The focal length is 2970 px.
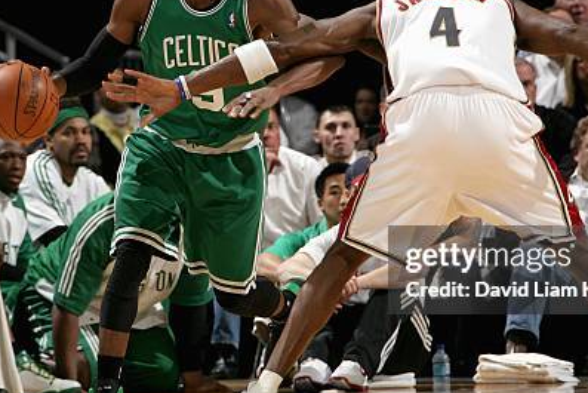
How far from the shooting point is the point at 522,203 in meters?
9.66

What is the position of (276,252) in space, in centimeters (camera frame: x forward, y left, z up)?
(1602, 10, -30)

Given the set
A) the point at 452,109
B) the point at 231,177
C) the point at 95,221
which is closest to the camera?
the point at 452,109

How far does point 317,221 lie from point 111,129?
9.94 ft

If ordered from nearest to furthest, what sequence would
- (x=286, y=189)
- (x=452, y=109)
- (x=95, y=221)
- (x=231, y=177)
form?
1. (x=452, y=109)
2. (x=231, y=177)
3. (x=95, y=221)
4. (x=286, y=189)

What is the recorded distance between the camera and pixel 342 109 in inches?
729

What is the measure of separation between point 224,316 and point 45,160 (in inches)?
54.1

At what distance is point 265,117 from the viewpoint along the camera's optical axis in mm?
11912

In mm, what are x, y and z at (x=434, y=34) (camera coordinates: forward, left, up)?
(9798, -465, 533)

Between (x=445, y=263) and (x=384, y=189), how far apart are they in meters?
6.21

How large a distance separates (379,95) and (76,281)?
23.6 ft

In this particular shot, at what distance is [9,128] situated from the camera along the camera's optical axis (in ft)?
35.0

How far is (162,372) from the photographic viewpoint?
1504 cm

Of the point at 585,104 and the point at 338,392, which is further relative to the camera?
the point at 585,104

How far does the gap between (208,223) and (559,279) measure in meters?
4.98

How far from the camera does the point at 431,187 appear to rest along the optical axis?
959 centimetres

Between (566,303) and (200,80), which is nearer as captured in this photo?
(200,80)

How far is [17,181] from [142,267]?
5.48 metres

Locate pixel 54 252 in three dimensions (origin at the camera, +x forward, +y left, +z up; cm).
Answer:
(1514, 122, -29)

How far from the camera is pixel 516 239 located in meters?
16.1

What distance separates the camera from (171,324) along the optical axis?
49.3ft

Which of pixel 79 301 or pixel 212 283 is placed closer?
pixel 212 283

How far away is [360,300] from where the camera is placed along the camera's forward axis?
15973mm
